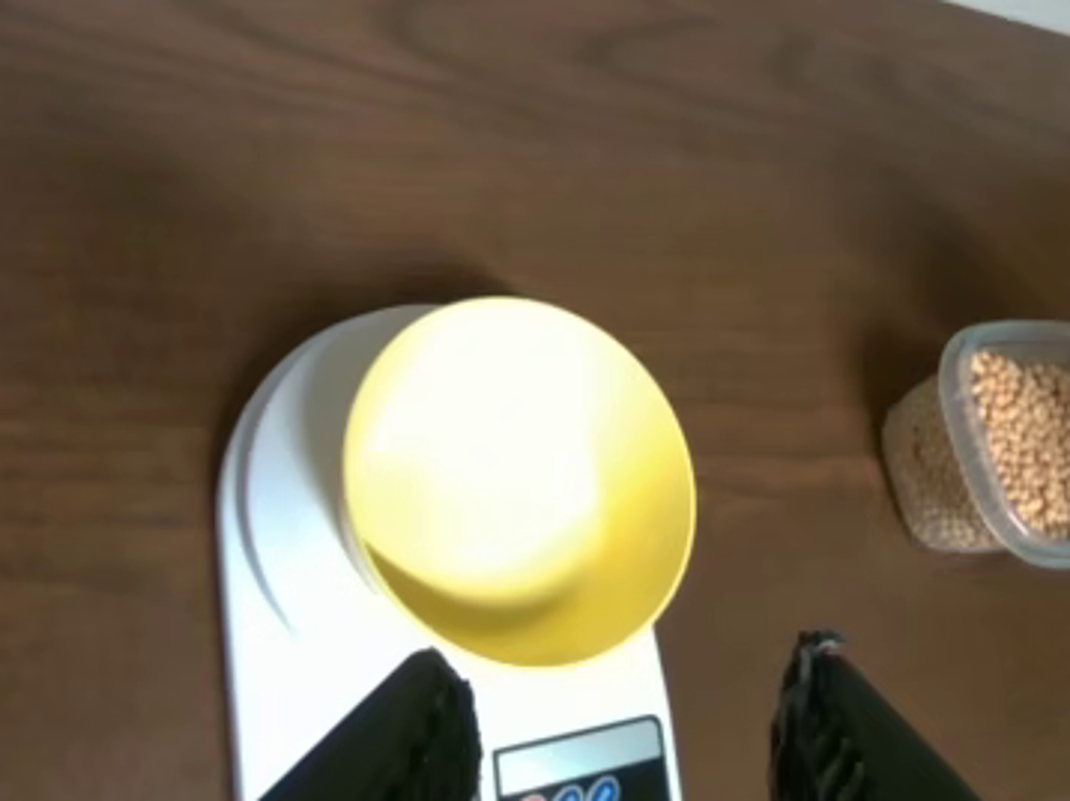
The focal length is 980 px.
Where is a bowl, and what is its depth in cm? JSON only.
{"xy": [521, 488], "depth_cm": 34.9}
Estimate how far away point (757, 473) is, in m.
0.454
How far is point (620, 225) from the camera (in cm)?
46.8
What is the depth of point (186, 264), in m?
0.352
